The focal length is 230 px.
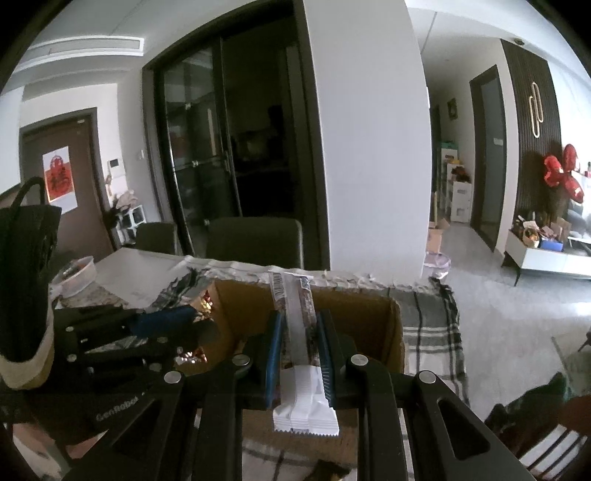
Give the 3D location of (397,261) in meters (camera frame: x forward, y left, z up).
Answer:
(1.301, -0.597, -0.040)

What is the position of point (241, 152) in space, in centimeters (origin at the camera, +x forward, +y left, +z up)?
(147.4, 40.9, 72.6)

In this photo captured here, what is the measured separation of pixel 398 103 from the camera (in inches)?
35.20

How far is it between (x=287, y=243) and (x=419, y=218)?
34.33 inches

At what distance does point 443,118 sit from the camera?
295.3cm

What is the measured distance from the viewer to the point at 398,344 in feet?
0.575

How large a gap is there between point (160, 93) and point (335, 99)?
61.68 inches

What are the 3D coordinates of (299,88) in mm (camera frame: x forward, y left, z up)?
(1124, 2, 1016)

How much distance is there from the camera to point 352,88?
3.057ft

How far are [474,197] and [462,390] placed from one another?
3.237 meters

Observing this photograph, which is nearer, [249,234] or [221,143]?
[249,234]

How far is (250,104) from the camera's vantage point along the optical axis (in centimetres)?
129.7

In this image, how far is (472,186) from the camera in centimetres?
239.9

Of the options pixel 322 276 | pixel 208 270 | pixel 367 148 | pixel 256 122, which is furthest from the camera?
pixel 256 122

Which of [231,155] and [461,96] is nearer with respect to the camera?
[231,155]

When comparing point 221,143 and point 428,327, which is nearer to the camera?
point 428,327

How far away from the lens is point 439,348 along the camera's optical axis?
1.004 feet

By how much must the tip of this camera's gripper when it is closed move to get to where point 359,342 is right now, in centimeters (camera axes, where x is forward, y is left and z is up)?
(13.0, -7.2, -7.0)

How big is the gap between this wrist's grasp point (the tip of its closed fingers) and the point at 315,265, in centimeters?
150.5

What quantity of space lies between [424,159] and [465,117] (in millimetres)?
2681

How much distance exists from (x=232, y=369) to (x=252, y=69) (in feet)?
5.716

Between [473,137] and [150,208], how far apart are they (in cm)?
404.0

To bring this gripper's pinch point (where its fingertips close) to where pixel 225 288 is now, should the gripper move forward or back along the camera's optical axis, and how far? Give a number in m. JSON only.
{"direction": "forward", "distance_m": 0.159}

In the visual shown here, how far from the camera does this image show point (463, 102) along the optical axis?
2173mm

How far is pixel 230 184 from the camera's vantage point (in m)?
1.570

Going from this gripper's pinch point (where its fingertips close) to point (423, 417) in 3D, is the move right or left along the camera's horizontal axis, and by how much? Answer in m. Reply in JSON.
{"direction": "right", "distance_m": 0.038}

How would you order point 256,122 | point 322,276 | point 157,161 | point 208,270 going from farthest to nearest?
1. point 157,161
2. point 256,122
3. point 208,270
4. point 322,276
